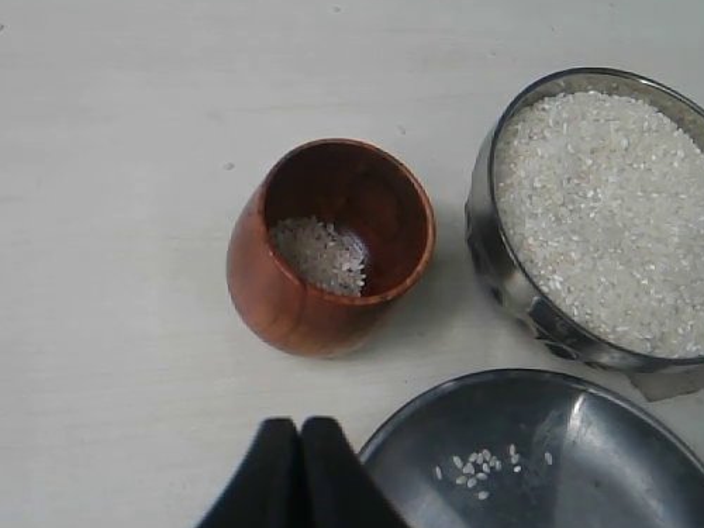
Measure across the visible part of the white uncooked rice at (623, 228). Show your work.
Physical size ≈ 12.7 cm
Endpoints: (558, 96), (687, 356)
Apparent size = √((687 - 558)² + (356 - 96)²) = 290 px
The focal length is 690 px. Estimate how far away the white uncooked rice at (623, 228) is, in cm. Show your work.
Depth = focal length · physical size / apparent size = 690 · 12.7 / 290 = 30.2 cm
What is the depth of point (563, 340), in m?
0.275
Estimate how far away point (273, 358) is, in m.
0.301
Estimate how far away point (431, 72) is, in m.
0.382
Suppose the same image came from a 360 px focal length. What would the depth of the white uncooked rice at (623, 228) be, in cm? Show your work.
Depth = focal length · physical size / apparent size = 360 · 12.7 / 290 = 15.8 cm
